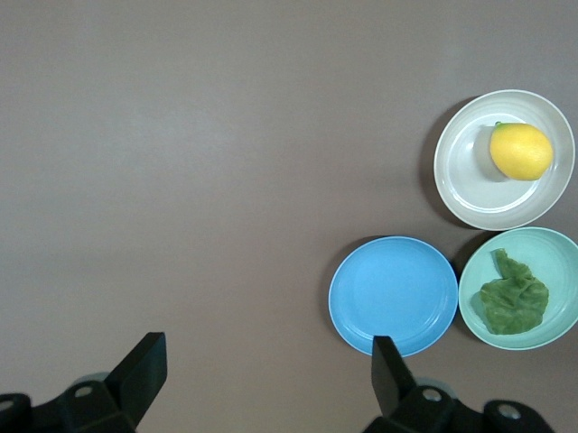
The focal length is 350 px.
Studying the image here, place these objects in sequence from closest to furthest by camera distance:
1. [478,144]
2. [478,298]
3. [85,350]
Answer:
[478,144], [478,298], [85,350]

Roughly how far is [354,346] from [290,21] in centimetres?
49.4

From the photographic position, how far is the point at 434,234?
1.764 feet

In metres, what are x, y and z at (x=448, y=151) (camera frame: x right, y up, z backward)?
(0.226, 0.100, -0.502)

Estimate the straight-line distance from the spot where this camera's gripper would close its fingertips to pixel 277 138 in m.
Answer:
0.40

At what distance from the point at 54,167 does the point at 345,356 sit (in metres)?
0.55

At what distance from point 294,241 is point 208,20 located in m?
0.34

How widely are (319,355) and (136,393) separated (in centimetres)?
49.4

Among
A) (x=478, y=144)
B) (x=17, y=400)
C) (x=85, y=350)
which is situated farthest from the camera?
(x=85, y=350)

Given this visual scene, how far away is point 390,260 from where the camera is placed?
1.770 feet

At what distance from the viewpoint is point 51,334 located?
1.895 feet

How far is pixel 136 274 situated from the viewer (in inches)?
21.94

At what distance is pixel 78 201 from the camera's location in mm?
537

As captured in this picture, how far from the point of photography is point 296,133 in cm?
51.4

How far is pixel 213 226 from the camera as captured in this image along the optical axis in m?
0.54

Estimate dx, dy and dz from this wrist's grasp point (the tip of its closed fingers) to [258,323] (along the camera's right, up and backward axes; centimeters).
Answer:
(-4.4, -10.6, -40.5)

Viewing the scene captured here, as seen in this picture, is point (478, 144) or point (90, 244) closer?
point (478, 144)

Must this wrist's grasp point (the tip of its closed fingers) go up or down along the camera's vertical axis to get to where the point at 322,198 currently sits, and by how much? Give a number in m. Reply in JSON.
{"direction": "up", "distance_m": 0.095}

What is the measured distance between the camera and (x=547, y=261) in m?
0.53

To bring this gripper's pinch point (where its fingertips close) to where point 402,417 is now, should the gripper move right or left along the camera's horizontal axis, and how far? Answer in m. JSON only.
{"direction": "right", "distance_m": 0.040}

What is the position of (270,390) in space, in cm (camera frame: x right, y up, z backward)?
(-3.6, -28.8, -59.1)

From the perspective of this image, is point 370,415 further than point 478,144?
Yes

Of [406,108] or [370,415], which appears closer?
[406,108]

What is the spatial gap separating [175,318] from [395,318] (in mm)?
355

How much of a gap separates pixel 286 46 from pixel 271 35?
2.6 cm

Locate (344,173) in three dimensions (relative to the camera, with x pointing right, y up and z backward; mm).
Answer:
(79, 70, -523)

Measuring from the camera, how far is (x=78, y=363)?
1.924 ft
